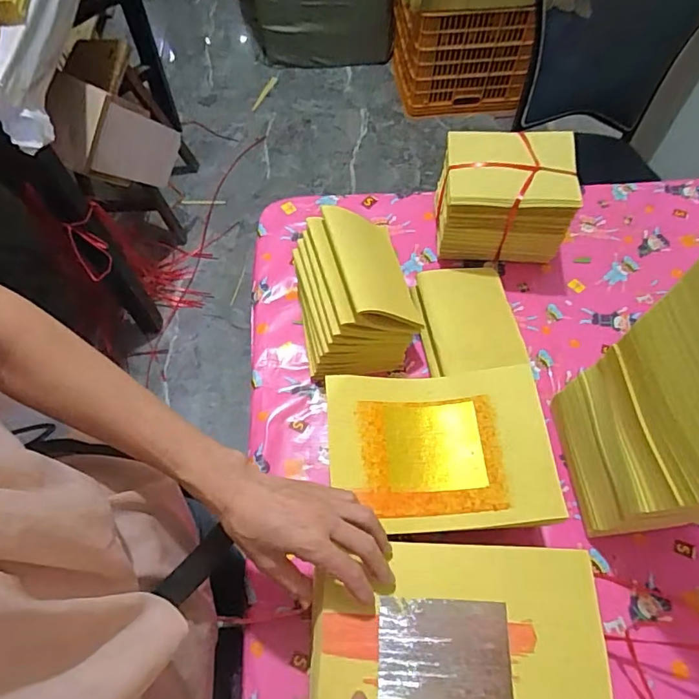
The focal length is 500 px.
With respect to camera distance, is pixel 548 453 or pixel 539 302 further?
pixel 539 302

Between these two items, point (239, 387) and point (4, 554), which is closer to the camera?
point (4, 554)

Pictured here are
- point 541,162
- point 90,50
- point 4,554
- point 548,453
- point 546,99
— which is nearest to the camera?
point 4,554

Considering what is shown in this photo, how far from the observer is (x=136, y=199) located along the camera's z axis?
146.0cm

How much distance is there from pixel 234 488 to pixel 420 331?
0.306 meters

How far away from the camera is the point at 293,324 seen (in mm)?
684

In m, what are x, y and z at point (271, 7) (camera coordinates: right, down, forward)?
(-0.286, -1.258, 1.852)

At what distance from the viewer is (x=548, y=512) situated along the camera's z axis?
475 millimetres

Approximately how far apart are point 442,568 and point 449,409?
16.3cm

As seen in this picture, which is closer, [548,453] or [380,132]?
[548,453]

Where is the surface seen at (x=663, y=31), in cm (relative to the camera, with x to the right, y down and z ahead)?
(68.2, -68.9, 109.3)

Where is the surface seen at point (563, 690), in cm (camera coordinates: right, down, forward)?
(17.1, 27.3, 40.4)

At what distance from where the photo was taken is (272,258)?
0.740m

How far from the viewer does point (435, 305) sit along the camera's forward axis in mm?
658

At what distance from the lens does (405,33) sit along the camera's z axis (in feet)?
5.810

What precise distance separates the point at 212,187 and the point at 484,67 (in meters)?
1.005

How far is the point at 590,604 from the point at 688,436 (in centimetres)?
16.6

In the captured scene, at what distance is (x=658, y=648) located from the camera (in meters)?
0.509

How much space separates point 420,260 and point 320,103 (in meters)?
1.469

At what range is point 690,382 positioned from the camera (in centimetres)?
41.0

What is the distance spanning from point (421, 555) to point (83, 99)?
1279mm

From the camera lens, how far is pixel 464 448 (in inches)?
20.51

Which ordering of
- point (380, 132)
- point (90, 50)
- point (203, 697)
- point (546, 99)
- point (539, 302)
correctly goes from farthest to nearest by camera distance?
point (380, 132) → point (90, 50) → point (546, 99) → point (539, 302) → point (203, 697)
